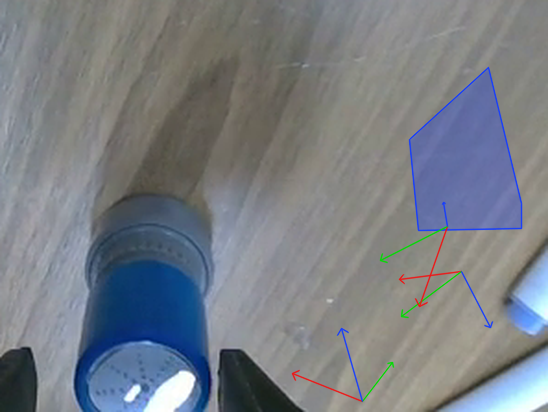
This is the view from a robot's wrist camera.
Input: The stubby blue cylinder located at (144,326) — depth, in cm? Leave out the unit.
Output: 13.5
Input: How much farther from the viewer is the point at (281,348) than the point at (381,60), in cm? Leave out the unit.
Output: 3.0
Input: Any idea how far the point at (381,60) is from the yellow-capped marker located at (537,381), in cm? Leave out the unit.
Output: 10.4
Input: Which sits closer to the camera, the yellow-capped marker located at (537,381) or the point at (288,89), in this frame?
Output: point at (288,89)
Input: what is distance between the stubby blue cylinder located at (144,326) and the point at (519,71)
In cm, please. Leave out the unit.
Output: 11.3
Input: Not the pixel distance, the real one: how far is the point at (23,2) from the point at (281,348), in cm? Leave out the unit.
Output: 11.8
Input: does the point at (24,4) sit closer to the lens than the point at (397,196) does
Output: yes
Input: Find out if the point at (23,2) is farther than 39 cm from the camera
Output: no
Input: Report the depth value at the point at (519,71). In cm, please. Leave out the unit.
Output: 19.0
